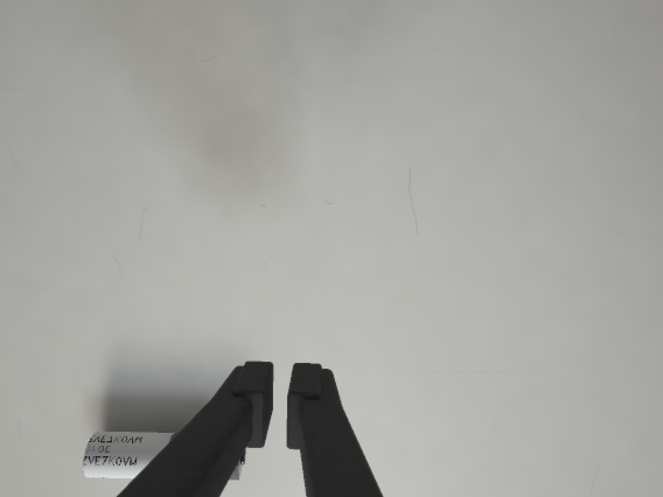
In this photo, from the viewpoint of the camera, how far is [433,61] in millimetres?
146

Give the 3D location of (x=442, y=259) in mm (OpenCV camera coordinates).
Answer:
(39, 4, 155)

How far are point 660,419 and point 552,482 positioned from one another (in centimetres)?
4.7

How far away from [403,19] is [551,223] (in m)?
0.086

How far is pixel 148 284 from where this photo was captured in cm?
14.9

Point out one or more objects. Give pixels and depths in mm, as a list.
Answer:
- battery (128, 454): 142 mm

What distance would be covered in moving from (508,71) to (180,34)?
0.108 m

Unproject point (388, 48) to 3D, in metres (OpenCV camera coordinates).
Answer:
(0.018, -0.065, 0.145)

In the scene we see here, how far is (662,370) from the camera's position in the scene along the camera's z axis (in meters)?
0.166

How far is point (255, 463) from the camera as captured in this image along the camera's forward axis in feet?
0.523

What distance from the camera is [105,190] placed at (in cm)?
14.4

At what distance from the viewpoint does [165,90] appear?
0.141 metres

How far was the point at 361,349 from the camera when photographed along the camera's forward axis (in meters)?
0.157

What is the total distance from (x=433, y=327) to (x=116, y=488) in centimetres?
12.8

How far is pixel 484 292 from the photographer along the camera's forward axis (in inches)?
6.19
